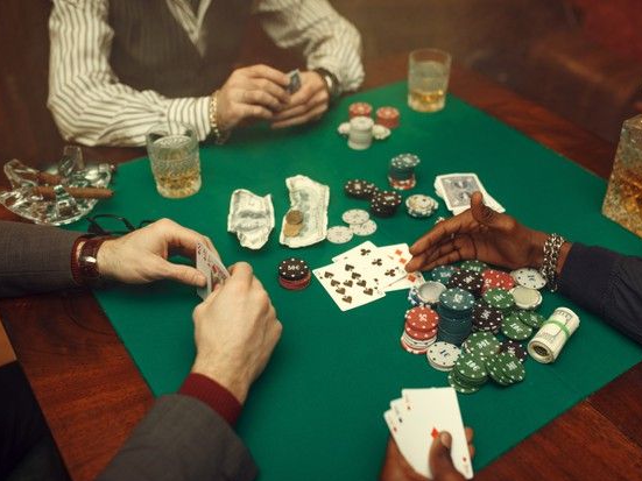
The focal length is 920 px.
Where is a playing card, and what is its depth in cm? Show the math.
Pixel: (430, 425)
Opposite edges: (418, 389), (466, 478)
Size in the image = √((466 - 418)² + (478 - 389)²) = 101 px
Real size ≈ 10.1 cm
Depth = focal length · real size / size in the image = 920 · 10.1 / 101 = 92.0 cm
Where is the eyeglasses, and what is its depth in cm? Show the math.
Pixel: (112, 225)
Opposite edges: (87, 225), (153, 221)
Size in the image = √((153 - 87)² + (225 - 221)²) = 66 px
Real size ≈ 8.4 cm
Depth = focal length · real size / size in the image = 920 · 8.4 / 66 = 117.1 cm
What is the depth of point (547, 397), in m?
0.993
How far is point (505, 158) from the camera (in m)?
1.365
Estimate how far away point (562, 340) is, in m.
1.031
